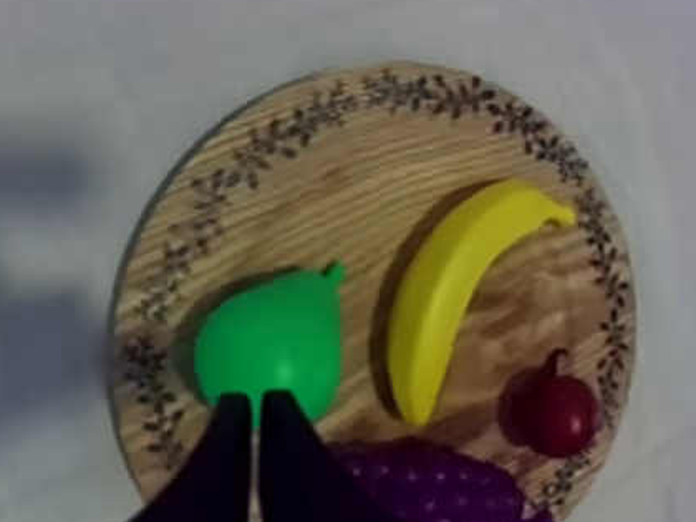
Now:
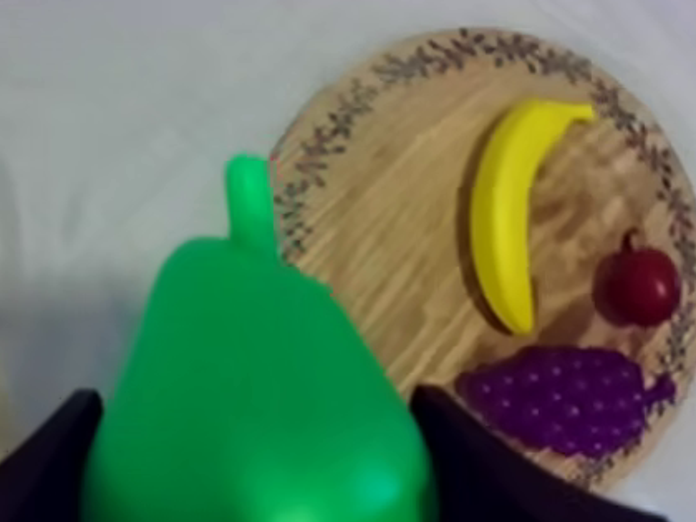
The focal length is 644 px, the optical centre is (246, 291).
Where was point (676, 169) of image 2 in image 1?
[629, 306]
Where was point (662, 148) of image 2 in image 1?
[623, 279]
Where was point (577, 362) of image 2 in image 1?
[464, 474]
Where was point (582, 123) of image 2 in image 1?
[555, 224]
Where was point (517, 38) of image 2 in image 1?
[527, 112]
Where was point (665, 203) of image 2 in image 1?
[605, 334]
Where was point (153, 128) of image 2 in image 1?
[91, 51]
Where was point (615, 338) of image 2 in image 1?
[504, 454]
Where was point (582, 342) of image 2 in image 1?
[468, 447]
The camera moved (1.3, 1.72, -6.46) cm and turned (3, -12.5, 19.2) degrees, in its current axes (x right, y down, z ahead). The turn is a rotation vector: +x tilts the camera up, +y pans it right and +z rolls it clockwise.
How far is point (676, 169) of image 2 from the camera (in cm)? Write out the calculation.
Match in image 1: (629, 306)
Lens distortion: too large to triangulate
Depth ~ 37.9 cm
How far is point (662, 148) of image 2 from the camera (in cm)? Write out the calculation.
Match in image 1: (623, 279)
Lens distortion: too large to triangulate
Depth ~ 37.9 cm
